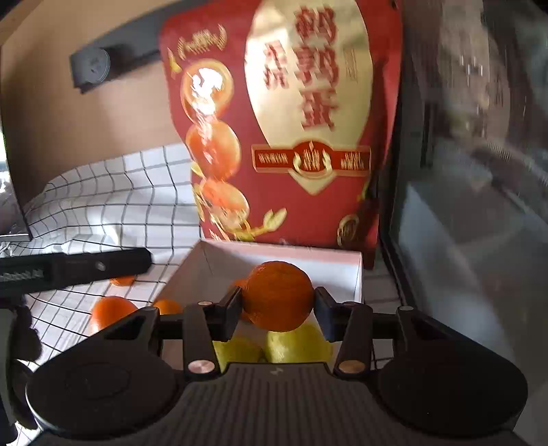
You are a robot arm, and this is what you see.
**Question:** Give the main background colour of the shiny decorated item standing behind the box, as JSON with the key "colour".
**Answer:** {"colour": "red"}

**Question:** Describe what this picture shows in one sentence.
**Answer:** A black gripper holds a round orange fruit over a white box containing yellow-green fruit, with more orange fruit on a patterned cloth and a red and gold decorated item behind.

**Question:** Taking depth into account, what's the distance between point column 487, row 277 and the white box at column 343, row 255, in centimetres? Number only.
**Answer:** 15.1

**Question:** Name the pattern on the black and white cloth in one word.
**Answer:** Houndstooth

**Question:** depth from camera for the white box at column 343, row 255
Measure in centimetres. Number only.
**Answer:** 26.2

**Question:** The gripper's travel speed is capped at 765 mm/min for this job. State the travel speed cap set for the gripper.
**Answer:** 765 mm/min

